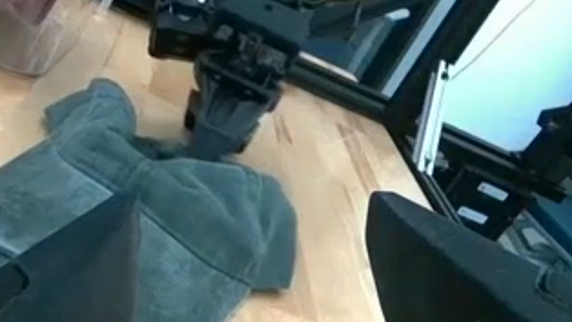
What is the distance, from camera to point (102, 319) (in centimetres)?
7.9

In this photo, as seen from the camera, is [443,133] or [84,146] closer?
[84,146]

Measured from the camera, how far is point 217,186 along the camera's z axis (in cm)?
37.7

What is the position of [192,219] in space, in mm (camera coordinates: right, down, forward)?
(-56, 35, 350)

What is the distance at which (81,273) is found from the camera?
0.068m

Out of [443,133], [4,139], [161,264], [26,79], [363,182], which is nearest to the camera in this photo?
[161,264]

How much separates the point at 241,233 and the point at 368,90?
55.8 cm

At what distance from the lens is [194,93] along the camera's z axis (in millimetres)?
462

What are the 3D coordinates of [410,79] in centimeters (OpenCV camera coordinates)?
(16.6, -11.3, 83.5)

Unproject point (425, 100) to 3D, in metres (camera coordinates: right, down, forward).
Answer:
(0.180, -0.081, 0.817)

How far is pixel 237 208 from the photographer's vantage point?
14.74 inches

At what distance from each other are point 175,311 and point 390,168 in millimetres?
450

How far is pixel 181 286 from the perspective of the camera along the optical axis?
325 mm

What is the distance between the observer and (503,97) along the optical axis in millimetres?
2470

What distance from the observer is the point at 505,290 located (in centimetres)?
7.4

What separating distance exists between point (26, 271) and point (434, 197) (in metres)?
0.660

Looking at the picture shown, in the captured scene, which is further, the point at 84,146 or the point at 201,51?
the point at 201,51

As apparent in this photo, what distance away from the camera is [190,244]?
13.63 inches

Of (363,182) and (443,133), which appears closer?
(363,182)

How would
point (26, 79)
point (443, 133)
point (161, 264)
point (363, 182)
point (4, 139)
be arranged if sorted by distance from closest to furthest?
1. point (161, 264)
2. point (4, 139)
3. point (26, 79)
4. point (363, 182)
5. point (443, 133)

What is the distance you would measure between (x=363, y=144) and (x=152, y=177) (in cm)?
43.0

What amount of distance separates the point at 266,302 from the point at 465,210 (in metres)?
0.596

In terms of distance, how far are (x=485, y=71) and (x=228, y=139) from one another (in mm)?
2208
